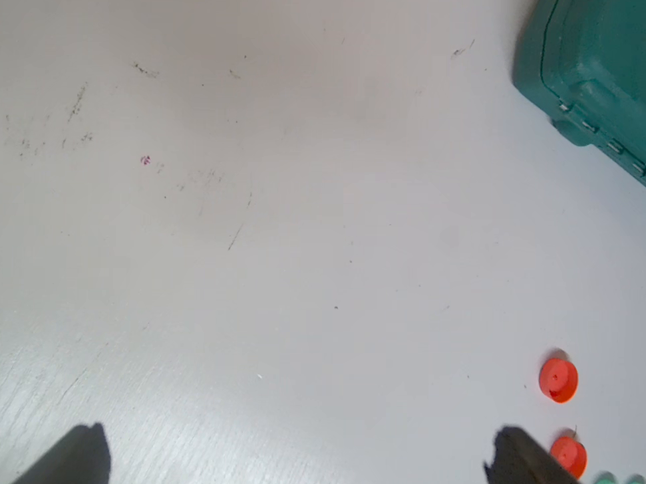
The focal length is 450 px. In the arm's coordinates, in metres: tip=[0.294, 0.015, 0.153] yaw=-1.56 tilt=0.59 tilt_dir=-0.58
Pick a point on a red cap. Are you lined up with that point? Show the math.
Red cap: at (560, 377)
Where the gripper would land: (202, 305)
Offset right in the image: about 0.239 m
Offset up in the image: about -0.062 m
Image right, in the arm's axes = (cos(yaw), sin(yaw)) = (cos(-1.56), sin(-1.56)) = (0.011, -1.000)
Image up, in the arm's axes = (-sin(yaw), cos(yaw)) = (1.000, 0.011)
Move = offset right * image right + offset up * image up = 0.239 * (0.011, -1.000) + (-0.062) * (1.000, 0.011) = (-0.059, -0.240) m
Goal = tip + move = (0.294, 0.015) + (-0.059, -0.240) = (0.235, -0.225) m
Distance to move = sqrt((-0.059)^2 + (-0.240)^2) = 0.247 m
Lined up (within 0.02 m)? 0.247 >= 0.02, so no
